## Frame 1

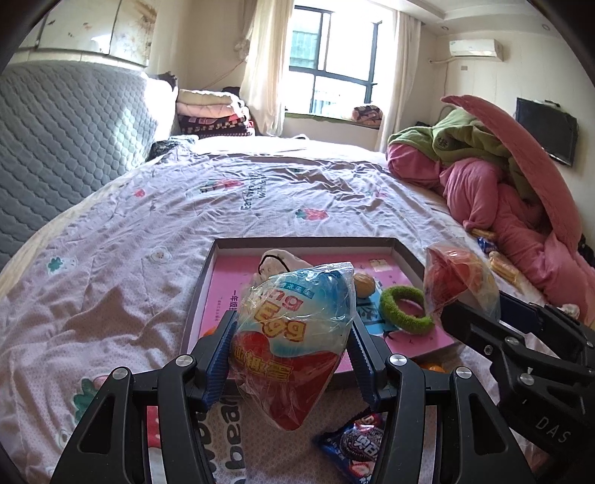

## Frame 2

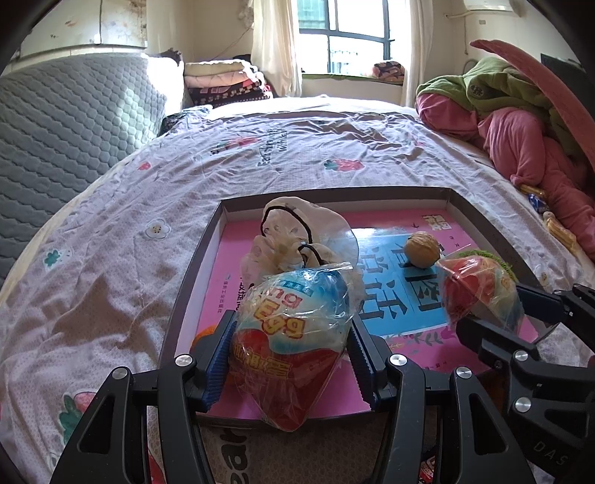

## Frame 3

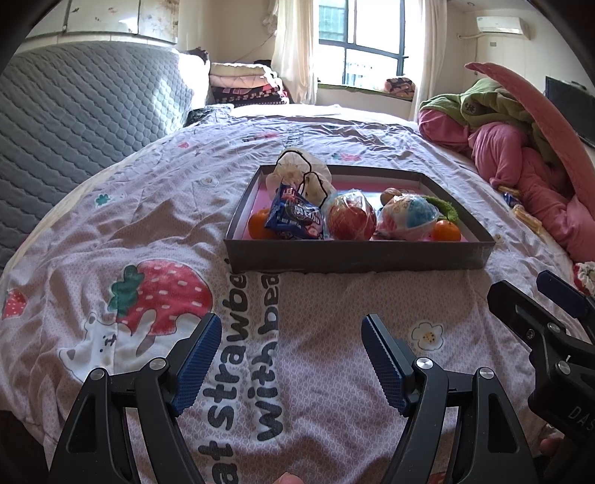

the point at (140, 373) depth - 0.058 m
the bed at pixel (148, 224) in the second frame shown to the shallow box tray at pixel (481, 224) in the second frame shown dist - 0.414 m
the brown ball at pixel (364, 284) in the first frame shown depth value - 0.273 m
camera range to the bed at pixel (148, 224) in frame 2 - 0.259 m
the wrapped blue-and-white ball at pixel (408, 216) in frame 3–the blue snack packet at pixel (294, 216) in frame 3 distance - 0.113 m
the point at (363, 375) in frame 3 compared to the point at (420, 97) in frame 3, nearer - The point at (363, 375) in frame 3
